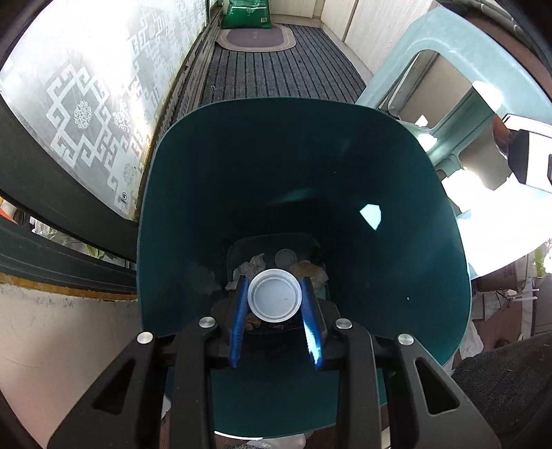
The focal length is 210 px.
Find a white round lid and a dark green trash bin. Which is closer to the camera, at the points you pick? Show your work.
White round lid: at (274, 299), depth ≈ 11.4 cm
Dark green trash bin: at (311, 180), depth ≈ 25.4 cm
Depths: 11.4 < 25.4
Answer: white round lid
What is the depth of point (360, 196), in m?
0.249
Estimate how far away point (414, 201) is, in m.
0.170
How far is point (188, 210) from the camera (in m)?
0.170
